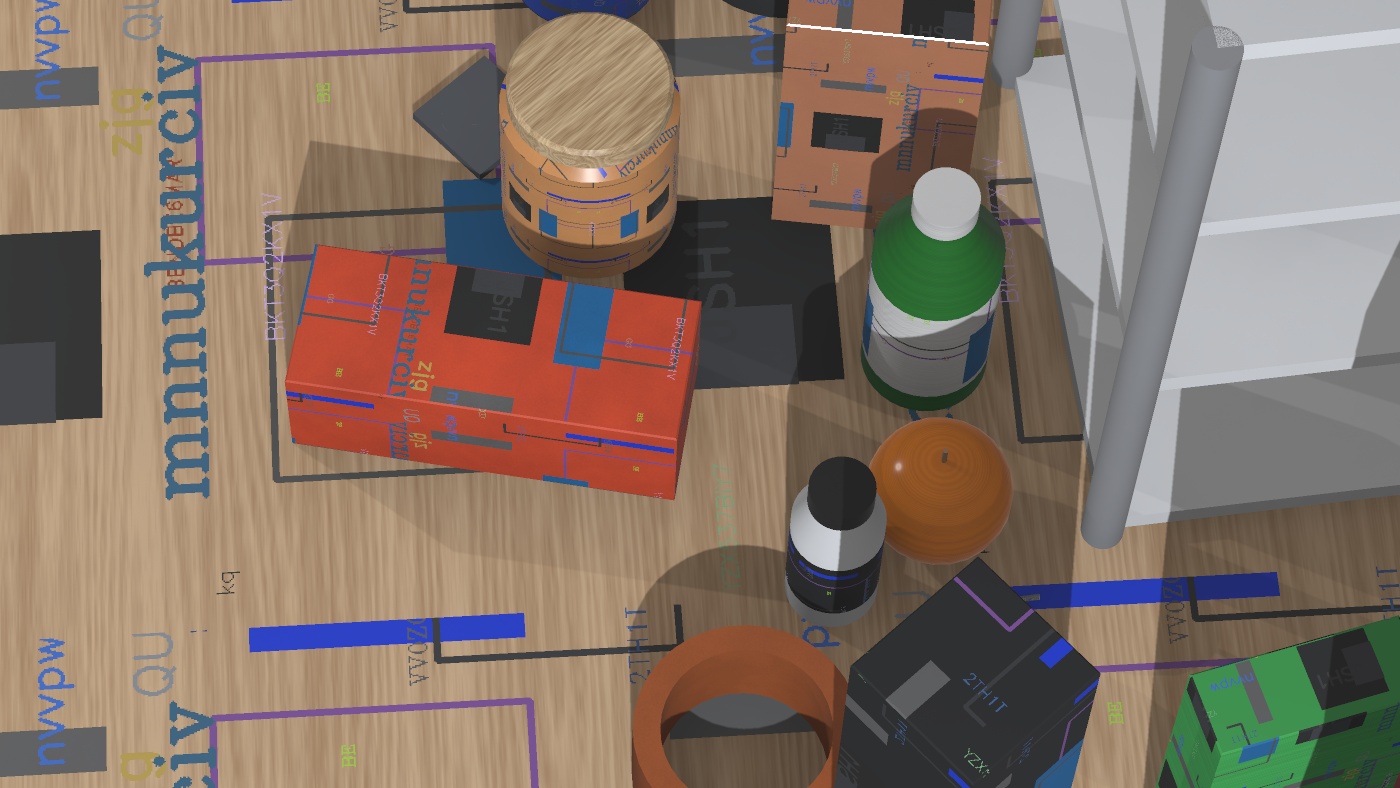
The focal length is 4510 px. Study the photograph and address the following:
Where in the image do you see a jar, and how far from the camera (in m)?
(589, 145), 2.035 m

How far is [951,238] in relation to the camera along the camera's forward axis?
1992 mm

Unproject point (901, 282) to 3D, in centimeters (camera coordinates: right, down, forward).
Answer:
(9.0, -5.0, 201.6)

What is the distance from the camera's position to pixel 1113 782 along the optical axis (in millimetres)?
2026

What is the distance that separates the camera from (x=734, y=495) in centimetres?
208.7

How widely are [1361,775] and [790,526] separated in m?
0.28

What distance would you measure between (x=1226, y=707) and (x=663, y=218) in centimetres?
41.9

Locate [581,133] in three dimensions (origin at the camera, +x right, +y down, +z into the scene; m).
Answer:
(-0.053, -0.118, 2.038)

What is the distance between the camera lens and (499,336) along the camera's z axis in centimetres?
205.0

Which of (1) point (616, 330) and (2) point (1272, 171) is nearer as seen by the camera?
(2) point (1272, 171)

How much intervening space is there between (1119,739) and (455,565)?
31.2 cm

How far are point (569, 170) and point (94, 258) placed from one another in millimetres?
246

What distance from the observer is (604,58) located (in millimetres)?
2056

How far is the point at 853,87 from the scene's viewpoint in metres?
2.04

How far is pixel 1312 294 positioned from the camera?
1973mm

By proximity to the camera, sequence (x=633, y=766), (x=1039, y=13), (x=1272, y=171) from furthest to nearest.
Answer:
(x=1039, y=13) > (x=633, y=766) > (x=1272, y=171)

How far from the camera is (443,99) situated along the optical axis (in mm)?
2173

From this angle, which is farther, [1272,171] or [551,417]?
[551,417]

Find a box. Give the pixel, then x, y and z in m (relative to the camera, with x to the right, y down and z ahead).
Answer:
(493,371), at (-0.093, -0.010, 2.042)
